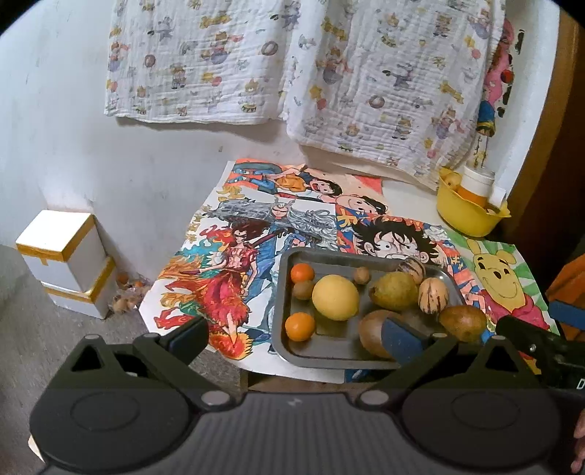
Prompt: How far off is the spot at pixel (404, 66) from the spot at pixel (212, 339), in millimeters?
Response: 627 mm

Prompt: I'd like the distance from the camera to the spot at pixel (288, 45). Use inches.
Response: 18 in

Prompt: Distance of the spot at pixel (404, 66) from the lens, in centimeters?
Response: 45 cm

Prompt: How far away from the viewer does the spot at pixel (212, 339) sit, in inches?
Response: 11 in

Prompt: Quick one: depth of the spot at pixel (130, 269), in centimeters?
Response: 98 cm

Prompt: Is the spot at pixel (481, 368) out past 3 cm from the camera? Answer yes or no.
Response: yes

